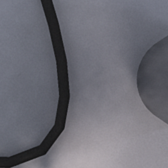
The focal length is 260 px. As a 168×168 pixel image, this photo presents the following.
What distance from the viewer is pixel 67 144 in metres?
0.139

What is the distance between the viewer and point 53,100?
138 mm

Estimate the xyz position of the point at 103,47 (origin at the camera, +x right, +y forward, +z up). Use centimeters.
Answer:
(1.0, 14.0, 1.9)

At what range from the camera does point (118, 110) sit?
14.1 cm

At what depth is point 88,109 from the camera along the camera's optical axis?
0.458 ft

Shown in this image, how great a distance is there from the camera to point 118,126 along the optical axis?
142 millimetres

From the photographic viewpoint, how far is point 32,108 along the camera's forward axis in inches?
5.37

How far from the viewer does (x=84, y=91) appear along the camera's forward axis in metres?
0.139

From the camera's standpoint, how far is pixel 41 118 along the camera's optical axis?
0.137 m

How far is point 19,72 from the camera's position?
135mm
